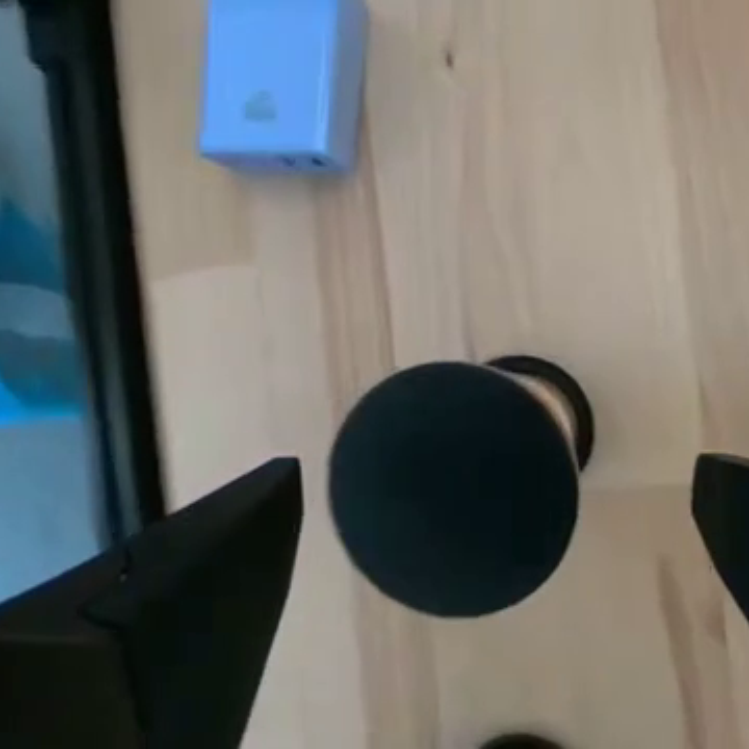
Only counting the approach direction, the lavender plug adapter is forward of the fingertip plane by 127 mm.
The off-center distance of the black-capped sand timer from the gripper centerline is 8 mm to the left.
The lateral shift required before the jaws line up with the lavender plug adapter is 59 mm to the left.
